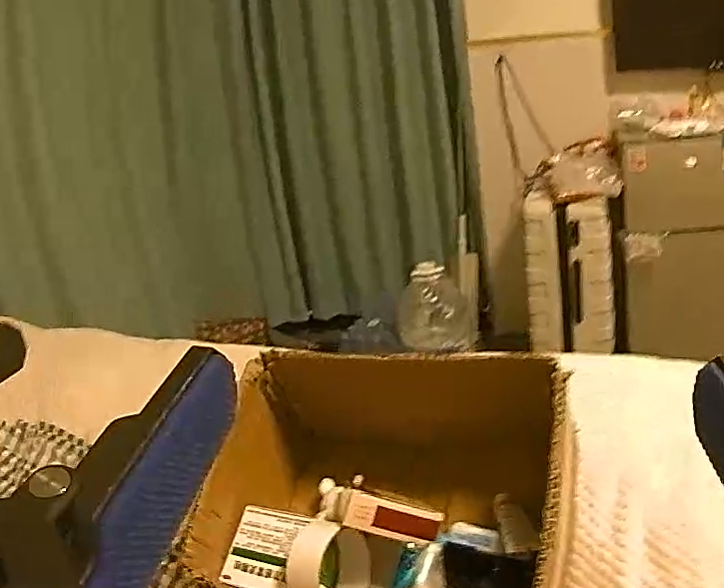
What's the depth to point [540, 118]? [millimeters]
About 2085mm
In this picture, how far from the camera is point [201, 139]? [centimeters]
About 217.3cm
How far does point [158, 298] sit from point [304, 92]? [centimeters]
About 105.0cm
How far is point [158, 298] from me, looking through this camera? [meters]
About 1.929m
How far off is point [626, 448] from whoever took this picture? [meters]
About 0.563m
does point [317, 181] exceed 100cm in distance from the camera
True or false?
True
